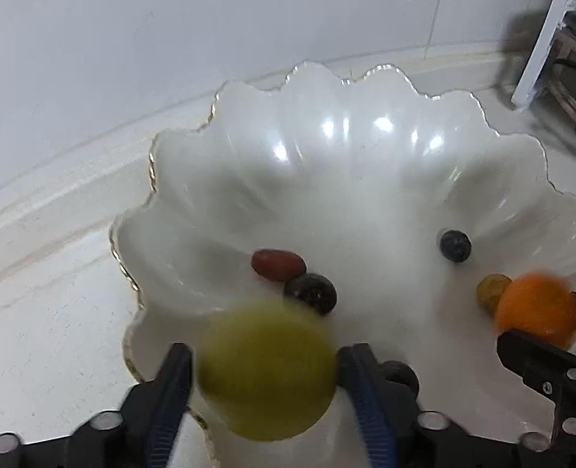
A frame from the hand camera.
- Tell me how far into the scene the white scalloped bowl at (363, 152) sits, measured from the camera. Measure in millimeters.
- 268 mm.
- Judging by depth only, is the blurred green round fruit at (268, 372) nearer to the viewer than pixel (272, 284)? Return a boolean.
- True
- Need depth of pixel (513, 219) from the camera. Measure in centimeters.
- 22.7 cm.
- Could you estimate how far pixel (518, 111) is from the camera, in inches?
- 14.4 in.
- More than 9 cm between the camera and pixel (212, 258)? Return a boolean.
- True
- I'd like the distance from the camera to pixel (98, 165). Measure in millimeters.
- 222 mm.
